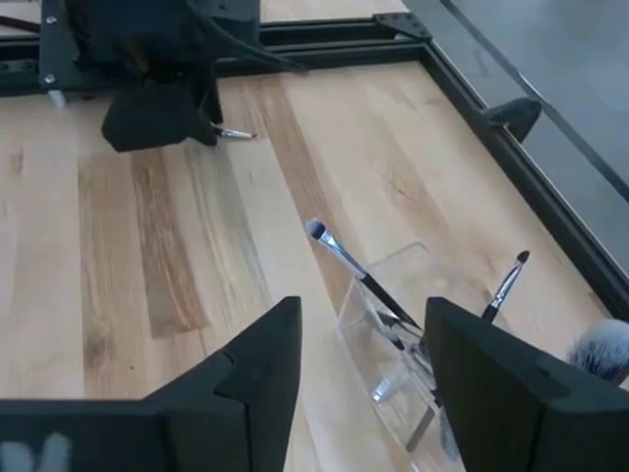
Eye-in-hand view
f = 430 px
### Tell me how far into the scene the makeup brush at (615, 346) sits, measured from the camera.
19.8 cm

### How far do the fingertips need to slide left or right to match up with the makeup brush at (615, 346)?
12.7 cm to the right

